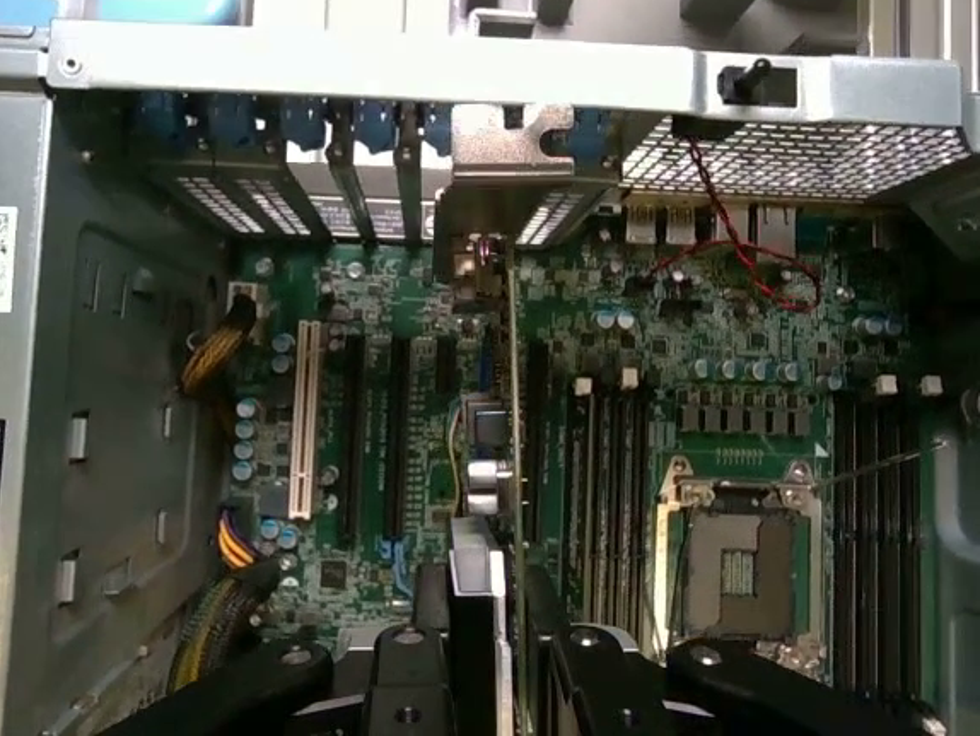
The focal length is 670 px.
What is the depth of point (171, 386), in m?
0.250
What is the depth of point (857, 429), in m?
0.303
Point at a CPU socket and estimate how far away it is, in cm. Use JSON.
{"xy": [740, 559], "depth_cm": 30.1}
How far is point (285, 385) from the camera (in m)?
0.301
